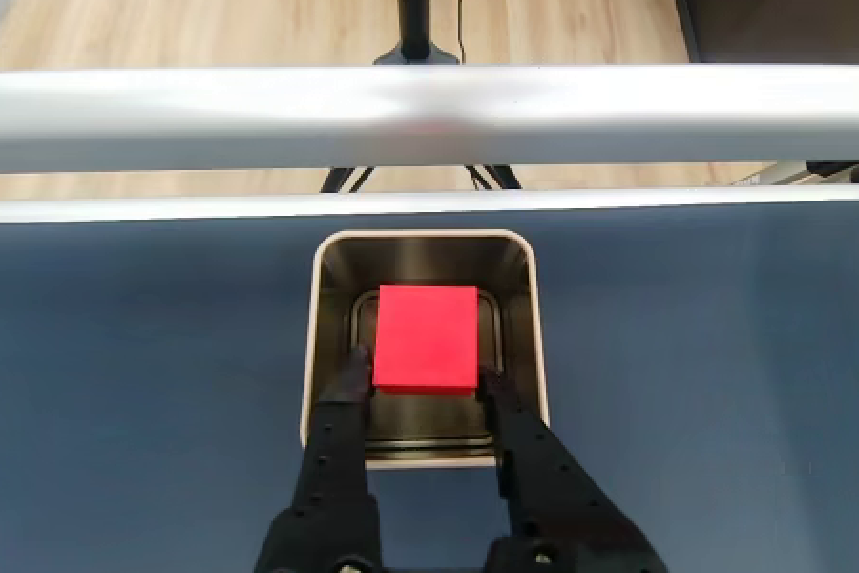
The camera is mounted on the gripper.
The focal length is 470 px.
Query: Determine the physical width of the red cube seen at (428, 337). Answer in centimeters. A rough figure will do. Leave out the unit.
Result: 3
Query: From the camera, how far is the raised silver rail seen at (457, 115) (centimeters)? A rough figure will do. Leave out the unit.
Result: 17
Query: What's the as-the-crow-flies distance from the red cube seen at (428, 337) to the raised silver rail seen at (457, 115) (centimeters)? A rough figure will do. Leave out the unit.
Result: 8
